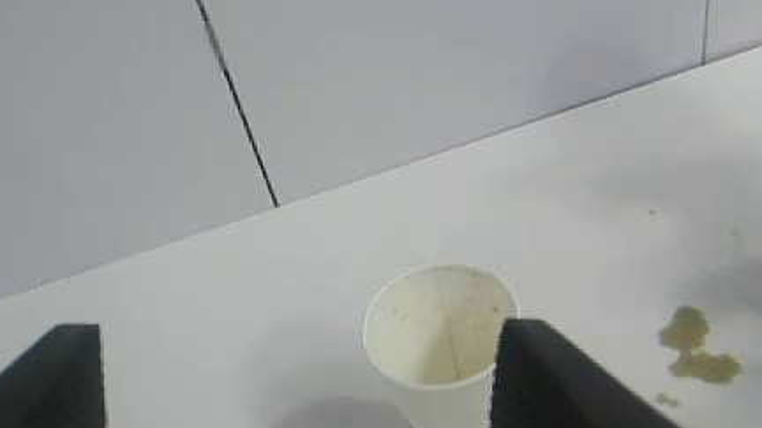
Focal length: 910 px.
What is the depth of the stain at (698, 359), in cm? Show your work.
True span ≈ 5.1 cm
Opposite edges: (670, 321), (716, 383)
Span in the image = √((716 − 670)² + (383 − 321)²) = 77 px
Depth = focal length × true span ÷ span in the image = 910 × 5.1 ÷ 77 = 60.3 cm
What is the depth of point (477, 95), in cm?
79.9
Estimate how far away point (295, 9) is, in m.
0.709
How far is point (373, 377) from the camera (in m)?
0.632
